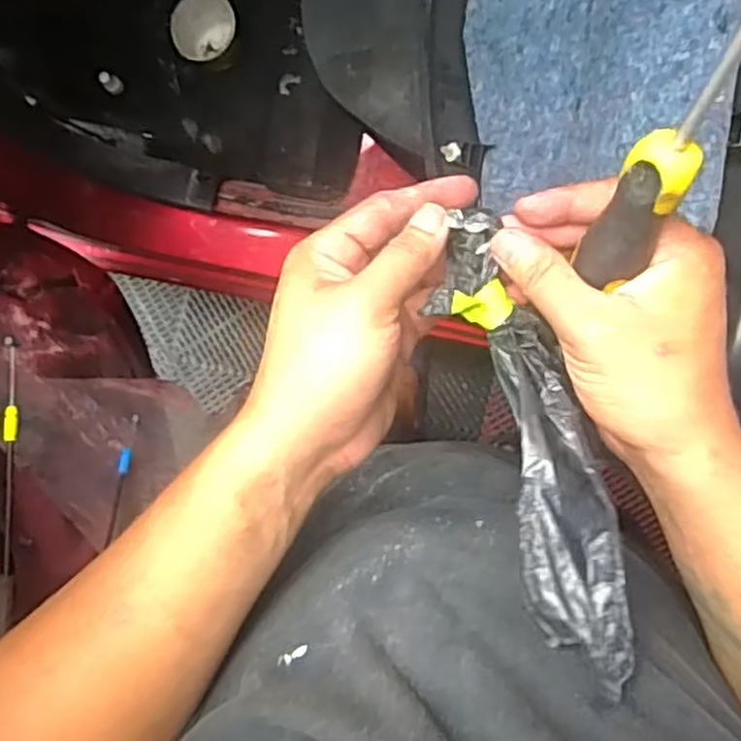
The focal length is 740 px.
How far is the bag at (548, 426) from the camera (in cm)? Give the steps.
Edges: (451, 215), (620, 699)
Actual size ≈ 22.9 cm
Apparent size = √((620 − 451)² + (699 − 215)²) = 513 px
Depth = focal length × actual size / apparent size = 740 × 22.9 / 513 = 33.0 cm
